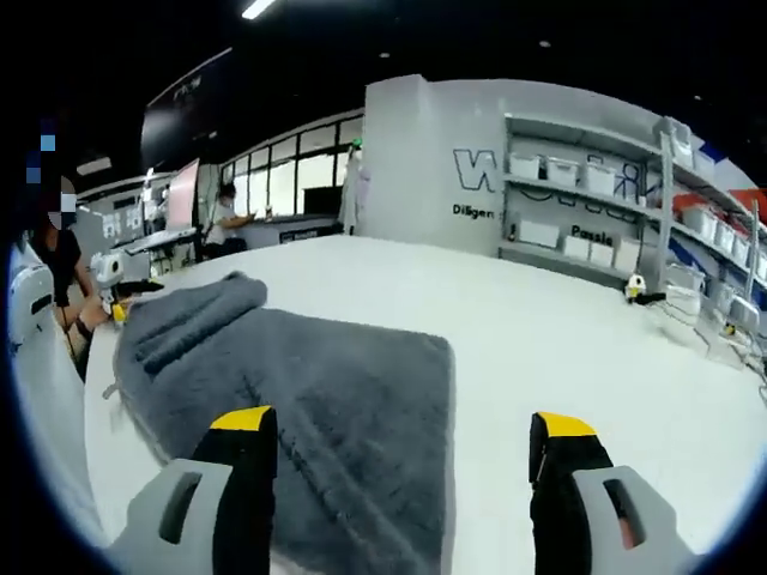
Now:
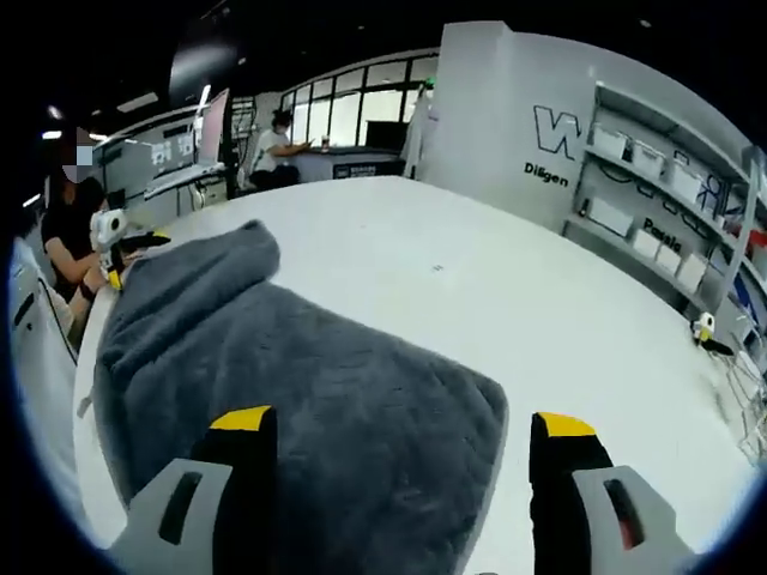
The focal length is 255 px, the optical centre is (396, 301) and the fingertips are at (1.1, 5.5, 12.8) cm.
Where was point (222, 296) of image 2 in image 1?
[229, 315]
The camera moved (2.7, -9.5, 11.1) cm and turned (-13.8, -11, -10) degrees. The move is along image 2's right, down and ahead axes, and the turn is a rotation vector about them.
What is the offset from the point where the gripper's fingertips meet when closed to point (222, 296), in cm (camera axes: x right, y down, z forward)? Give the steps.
Same point in image 1: (229, 315)
Lens distortion: noticeable, but triangulation still works here
Without the rotation = (229, 315) rotated by (13.8, 11, 10) degrees = (294, 231)
Parallax in x = 294 − 222 = 72 px
Pixels from centre = 294 − 396 = -102 px
Depth = (focal length × move right − pixels from centre × move ahead) ÷ parallax = (255 × 2.7 − (-102) × 11.1) ÷ 72 = (688.5 − (-1132.2)) ÷ 72 = 1820.7 ÷ 72 = 25.3 cm
Right of the camera ≈ -20.9 cm
Down from the camera ≈ -0.6 cm
From the fingertips = (right, down, depth) − fingertips = (-20.9, -0.6, 25.3) − (1.1, 5.5, 12.8) = (-22.0, -6.1, 12.5) cm
Between the fingers? no
